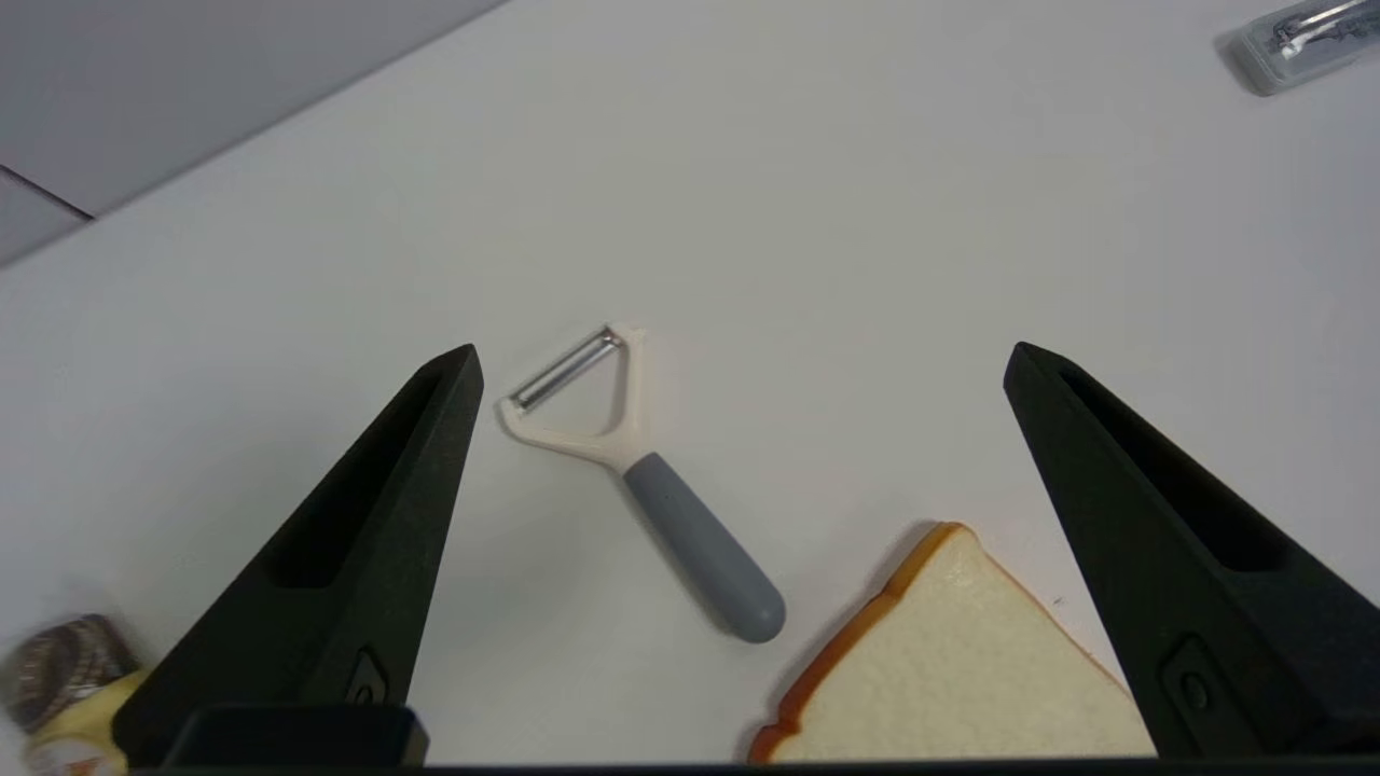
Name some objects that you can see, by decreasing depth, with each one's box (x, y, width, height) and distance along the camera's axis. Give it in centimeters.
1. gray handled peeler: [499, 324, 286, 319]; 26.7 cm
2. bread slice: [749, 523, 406, 240]; 26.3 cm

